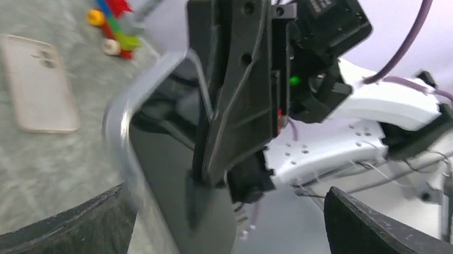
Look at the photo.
the phone seen at (44, 104) grip opening: 8.4 centimeters
distance camera to the phone seen at (44, 104): 45.1 centimeters
